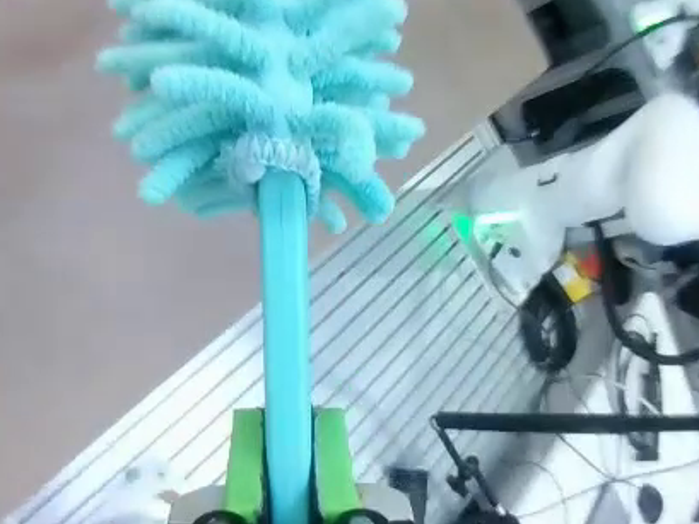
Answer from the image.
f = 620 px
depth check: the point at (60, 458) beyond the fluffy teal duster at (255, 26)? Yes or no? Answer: yes
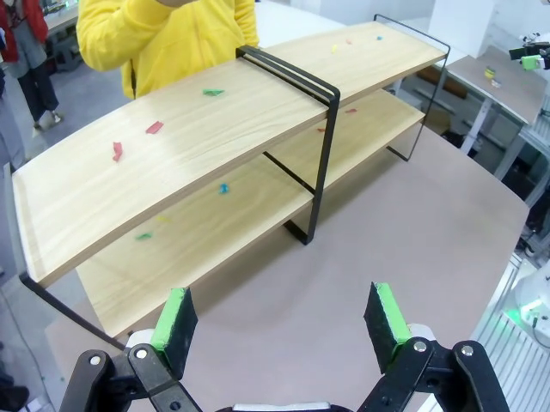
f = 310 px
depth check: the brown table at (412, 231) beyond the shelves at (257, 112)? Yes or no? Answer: yes
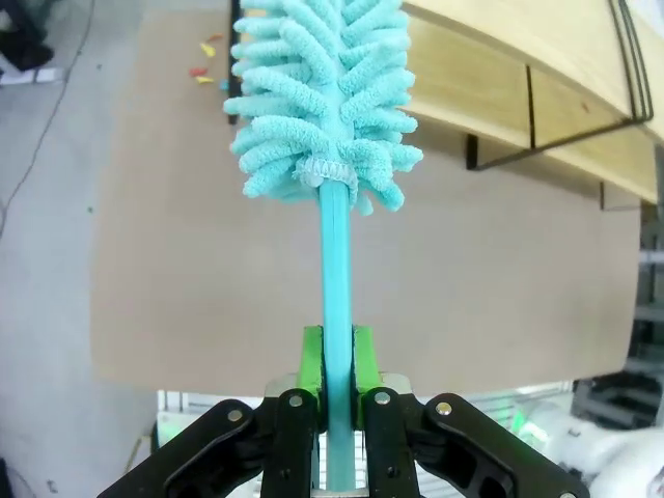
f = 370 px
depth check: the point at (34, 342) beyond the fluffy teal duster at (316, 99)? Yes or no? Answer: yes
